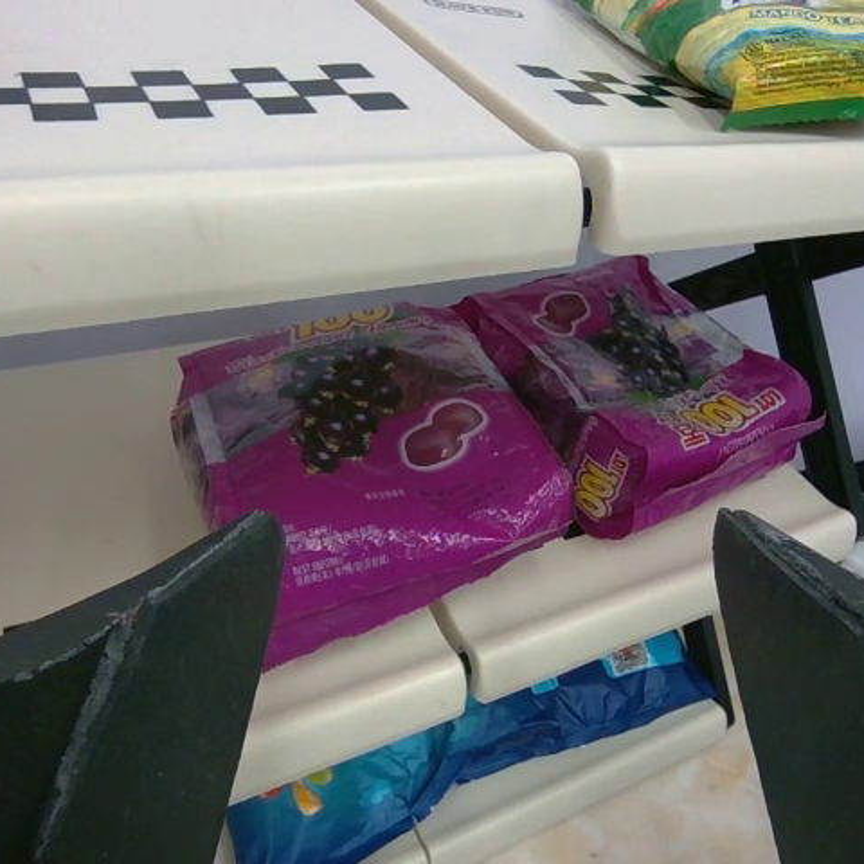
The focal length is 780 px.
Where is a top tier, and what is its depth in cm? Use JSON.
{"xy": [15, 166], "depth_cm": 14.3}
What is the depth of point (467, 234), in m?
0.167
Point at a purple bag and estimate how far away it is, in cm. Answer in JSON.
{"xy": [353, 427], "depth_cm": 30.8}
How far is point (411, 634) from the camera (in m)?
0.314
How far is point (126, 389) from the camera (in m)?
0.399
